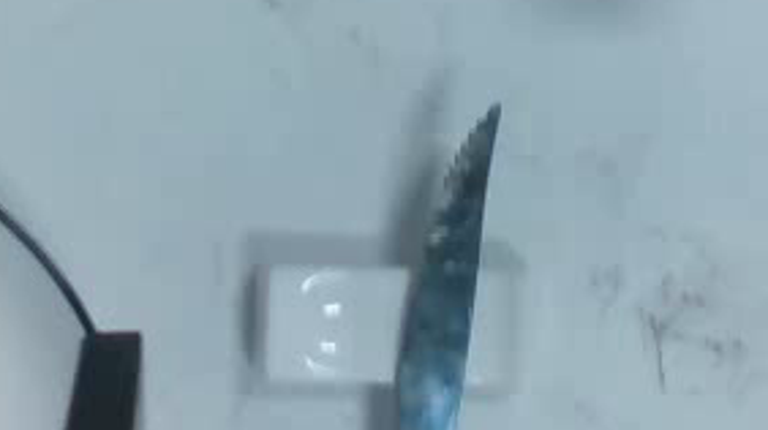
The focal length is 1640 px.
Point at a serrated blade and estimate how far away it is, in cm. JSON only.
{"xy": [439, 308], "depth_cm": 41.5}
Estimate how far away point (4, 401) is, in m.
0.422
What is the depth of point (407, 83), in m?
0.436
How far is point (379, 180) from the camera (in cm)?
43.4
